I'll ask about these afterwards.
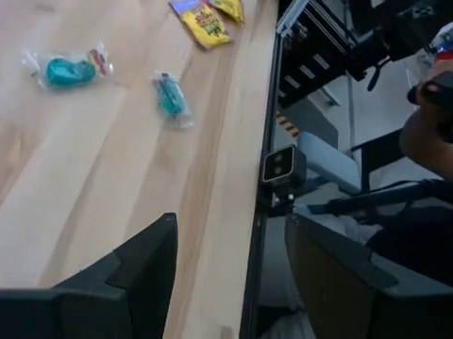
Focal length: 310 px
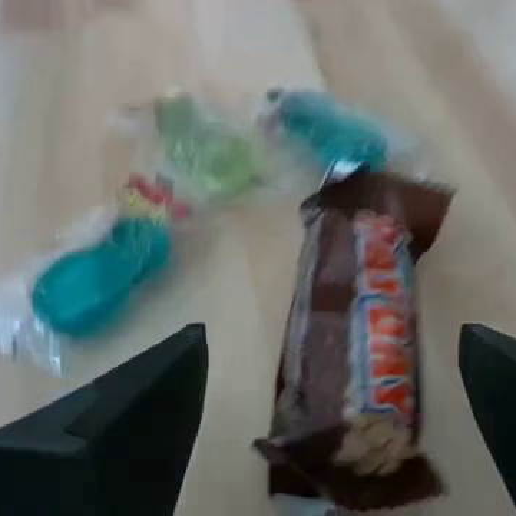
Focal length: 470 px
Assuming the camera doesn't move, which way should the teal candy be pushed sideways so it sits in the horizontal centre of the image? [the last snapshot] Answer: right
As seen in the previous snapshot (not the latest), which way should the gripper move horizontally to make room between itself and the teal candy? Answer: right
